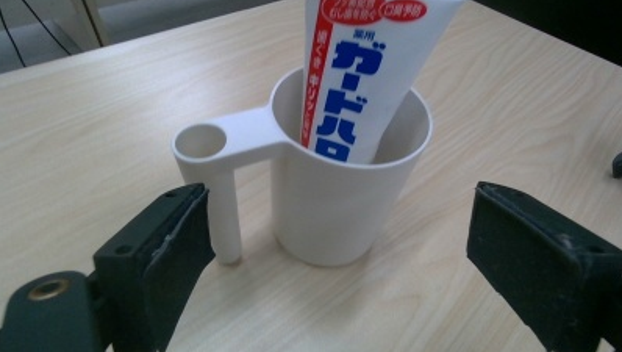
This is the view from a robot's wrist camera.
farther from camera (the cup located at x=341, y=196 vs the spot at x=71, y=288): the cup located at x=341, y=196
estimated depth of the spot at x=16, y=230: 205 mm
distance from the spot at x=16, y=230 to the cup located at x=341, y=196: 205 mm
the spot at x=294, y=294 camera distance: 197 mm
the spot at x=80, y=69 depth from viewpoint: 310 mm
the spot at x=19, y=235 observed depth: 203 mm
